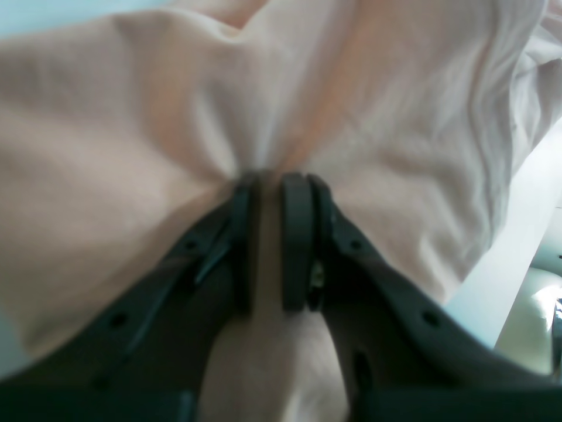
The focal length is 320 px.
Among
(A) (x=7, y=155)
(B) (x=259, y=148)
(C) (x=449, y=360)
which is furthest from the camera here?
(B) (x=259, y=148)

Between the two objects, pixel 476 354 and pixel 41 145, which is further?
pixel 41 145

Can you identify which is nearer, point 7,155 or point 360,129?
point 7,155

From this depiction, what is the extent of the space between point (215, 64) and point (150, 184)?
0.045 meters

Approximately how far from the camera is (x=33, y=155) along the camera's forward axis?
0.292ft

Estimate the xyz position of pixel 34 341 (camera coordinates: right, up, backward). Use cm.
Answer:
(-7.2, -3.8, -9.1)

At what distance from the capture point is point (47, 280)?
9.0 cm

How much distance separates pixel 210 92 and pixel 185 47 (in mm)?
16

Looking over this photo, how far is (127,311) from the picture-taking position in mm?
61

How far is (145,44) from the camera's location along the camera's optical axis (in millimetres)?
102

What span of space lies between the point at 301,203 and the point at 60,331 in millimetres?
80

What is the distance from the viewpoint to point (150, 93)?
104mm

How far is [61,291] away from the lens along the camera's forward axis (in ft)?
0.298

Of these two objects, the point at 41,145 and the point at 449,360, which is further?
the point at 41,145

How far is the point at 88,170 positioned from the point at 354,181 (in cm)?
9.5

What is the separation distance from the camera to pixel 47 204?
3.52 inches

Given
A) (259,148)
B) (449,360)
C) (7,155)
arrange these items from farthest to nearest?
(259,148) > (7,155) > (449,360)

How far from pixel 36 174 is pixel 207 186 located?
0.049 metres

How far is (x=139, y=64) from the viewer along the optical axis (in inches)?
4.01

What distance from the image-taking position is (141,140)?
0.342ft

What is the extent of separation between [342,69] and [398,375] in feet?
0.375

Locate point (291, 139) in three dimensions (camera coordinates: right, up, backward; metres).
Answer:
(0.004, 0.028, -0.123)

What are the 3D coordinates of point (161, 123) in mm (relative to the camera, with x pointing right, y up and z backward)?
(-39, 29, -105)
